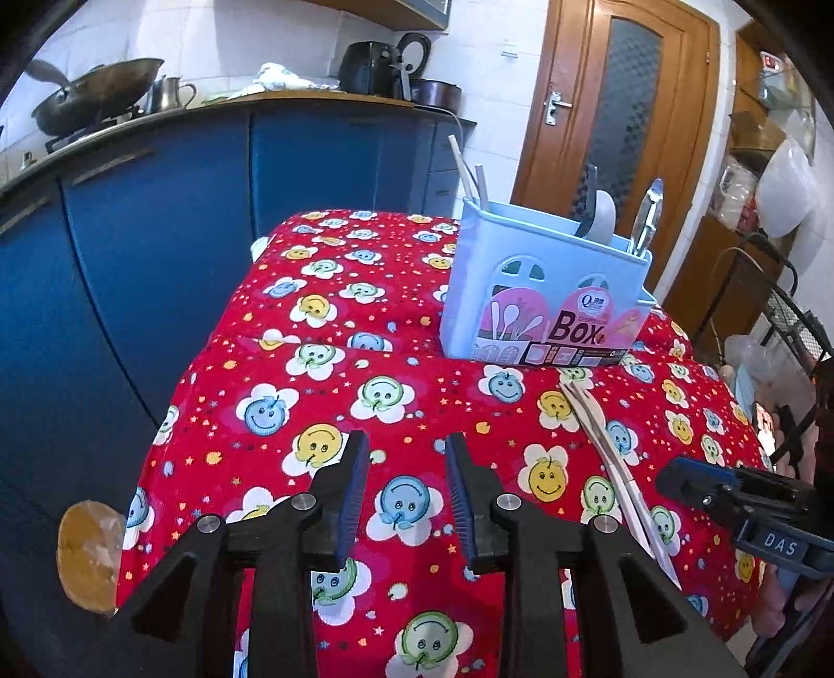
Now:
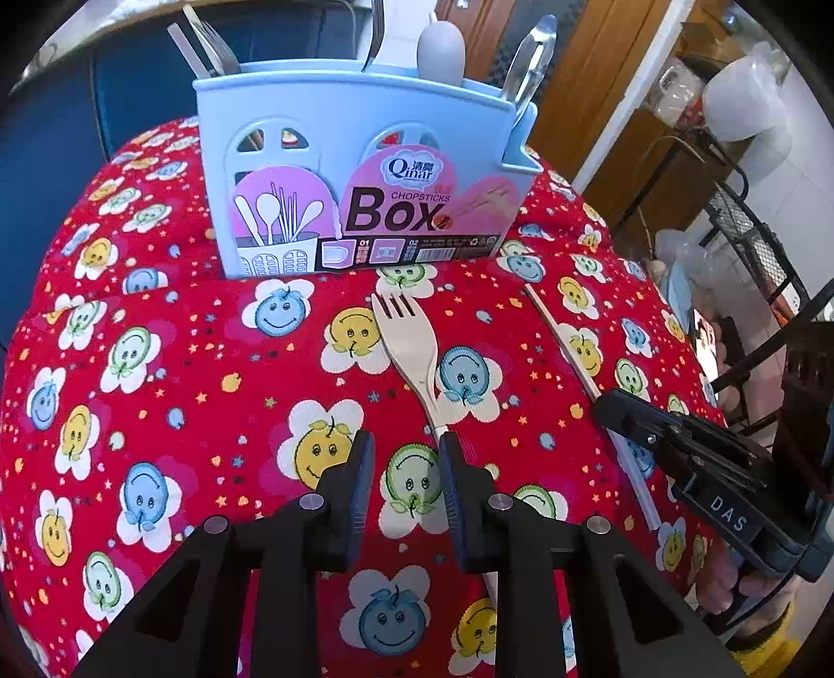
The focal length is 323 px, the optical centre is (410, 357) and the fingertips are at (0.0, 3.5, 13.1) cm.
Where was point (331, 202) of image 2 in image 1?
[547, 318]
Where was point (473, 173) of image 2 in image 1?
[622, 307]
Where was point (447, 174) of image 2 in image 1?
[609, 307]
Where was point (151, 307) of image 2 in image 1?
[395, 364]
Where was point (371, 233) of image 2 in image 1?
[561, 342]
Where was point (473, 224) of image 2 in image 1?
[615, 341]
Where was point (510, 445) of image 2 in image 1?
[646, 480]
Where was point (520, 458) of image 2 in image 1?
[651, 488]
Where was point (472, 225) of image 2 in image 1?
[614, 341]
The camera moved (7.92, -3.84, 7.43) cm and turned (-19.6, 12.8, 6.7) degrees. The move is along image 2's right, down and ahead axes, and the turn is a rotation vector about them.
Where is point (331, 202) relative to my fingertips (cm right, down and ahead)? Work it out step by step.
Match in image 1: (547, 318)
Lens distortion: too large to triangulate
Depth ≈ 13.5 cm
Right of the camera ≈ -3.6 cm
Down from the camera ≈ -7.2 cm
From the fingertips = (right, down, depth) − fingertips = (-3.6, -7.2, 13.5) − (0.0, 3.5, 13.1) = (-3.6, -10.7, 0.4) cm
If I closed now, would that point be between the fingertips? no
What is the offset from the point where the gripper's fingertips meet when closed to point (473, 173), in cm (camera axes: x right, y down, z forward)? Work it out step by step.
Match in image 1: (622, 307)
Lens distortion: too large to triangulate
Depth ≈ 14.6 cm
Right of the camera ≈ 3.3 cm
Down from the camera ≈ -9.5 cm
From the fingertips = (right, down, depth) − fingertips = (3.3, -9.5, 14.6) − (0.0, 3.5, 13.1) = (3.3, -13.0, 1.5) cm
If I closed now, would that point be between the fingertips? no
